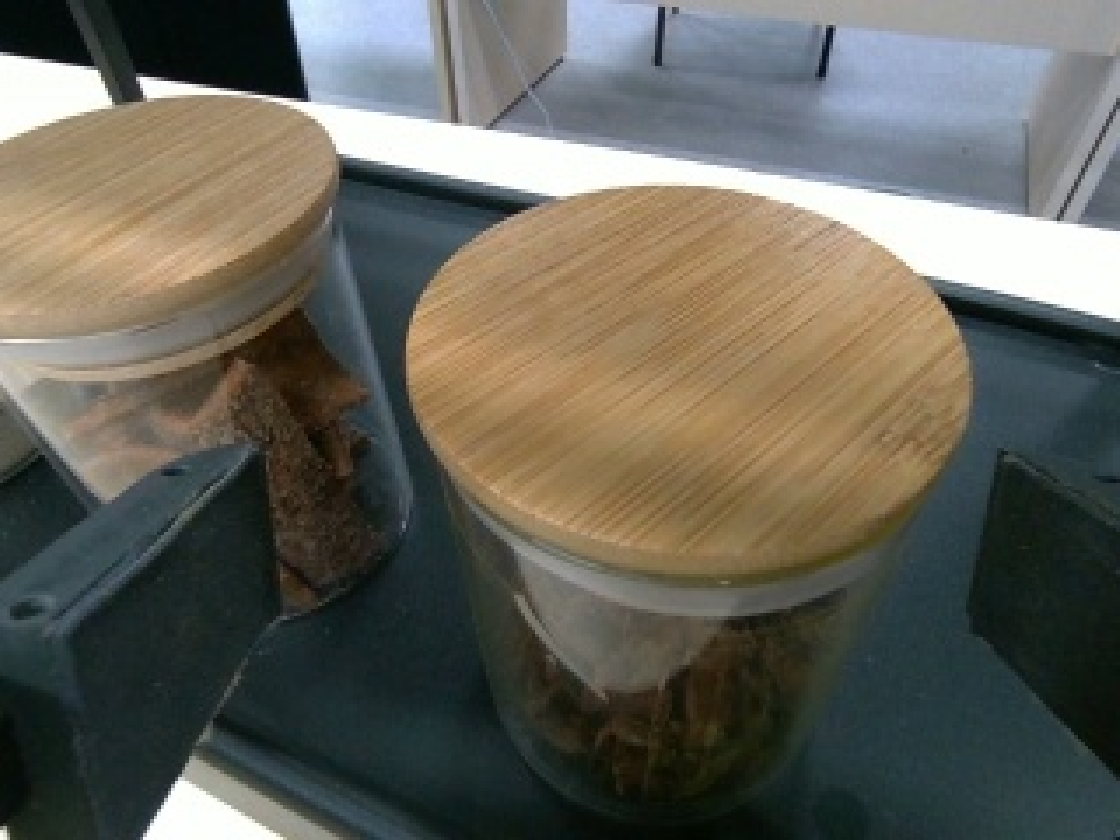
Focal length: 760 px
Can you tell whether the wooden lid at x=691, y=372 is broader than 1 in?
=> Yes.
